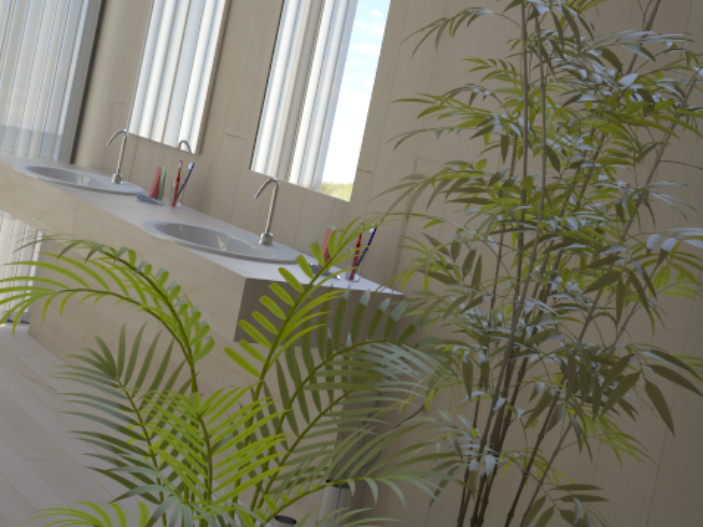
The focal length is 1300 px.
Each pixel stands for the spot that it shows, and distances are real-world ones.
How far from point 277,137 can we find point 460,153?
0.99 meters

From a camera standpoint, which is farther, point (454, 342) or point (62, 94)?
point (62, 94)

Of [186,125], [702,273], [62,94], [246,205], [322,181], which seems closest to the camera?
[702,273]

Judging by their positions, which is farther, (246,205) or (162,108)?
(162,108)

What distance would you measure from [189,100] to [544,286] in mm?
2600

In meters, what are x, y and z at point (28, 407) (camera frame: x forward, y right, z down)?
(4.66, -1.15, 0.51)

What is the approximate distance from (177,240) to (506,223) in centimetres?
144

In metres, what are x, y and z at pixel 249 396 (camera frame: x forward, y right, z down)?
(4.19, -0.32, 0.42)

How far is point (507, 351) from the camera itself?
248cm

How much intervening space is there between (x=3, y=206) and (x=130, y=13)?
108 cm

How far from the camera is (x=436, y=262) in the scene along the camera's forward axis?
107 inches

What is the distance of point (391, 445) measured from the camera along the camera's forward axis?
3790mm

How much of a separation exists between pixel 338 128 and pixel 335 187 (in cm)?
19

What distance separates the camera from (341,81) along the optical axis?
13.7 ft

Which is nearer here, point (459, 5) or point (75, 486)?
point (459, 5)

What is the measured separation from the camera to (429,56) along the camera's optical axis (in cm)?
381

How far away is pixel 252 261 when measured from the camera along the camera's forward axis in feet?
12.6

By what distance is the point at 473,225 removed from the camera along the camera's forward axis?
3.58 metres

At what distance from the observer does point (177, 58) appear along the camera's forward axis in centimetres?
510

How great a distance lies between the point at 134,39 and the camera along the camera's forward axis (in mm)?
5507

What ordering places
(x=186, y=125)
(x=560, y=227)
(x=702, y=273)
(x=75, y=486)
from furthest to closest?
(x=186, y=125), (x=75, y=486), (x=702, y=273), (x=560, y=227)

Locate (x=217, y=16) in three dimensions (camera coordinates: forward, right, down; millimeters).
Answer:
(4862, -507, -933)

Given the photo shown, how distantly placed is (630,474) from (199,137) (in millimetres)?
2381
